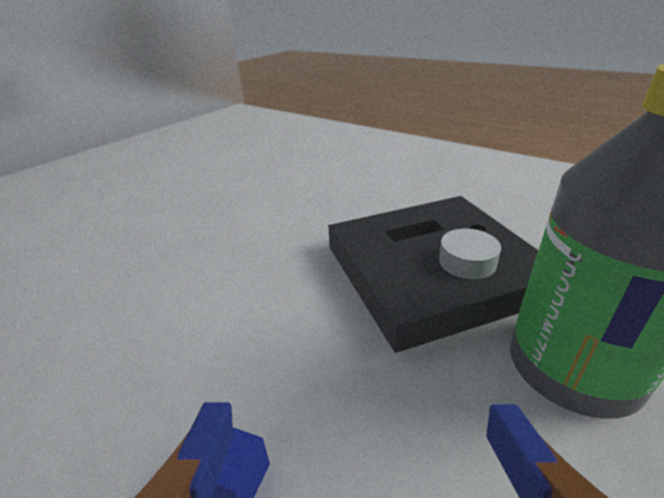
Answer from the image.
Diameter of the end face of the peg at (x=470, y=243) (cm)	3.6
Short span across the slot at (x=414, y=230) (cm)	1.6
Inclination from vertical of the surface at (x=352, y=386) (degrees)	90
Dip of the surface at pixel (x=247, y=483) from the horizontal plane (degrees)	90
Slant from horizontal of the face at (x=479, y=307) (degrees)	89
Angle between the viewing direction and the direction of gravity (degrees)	55
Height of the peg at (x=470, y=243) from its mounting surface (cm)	1.4
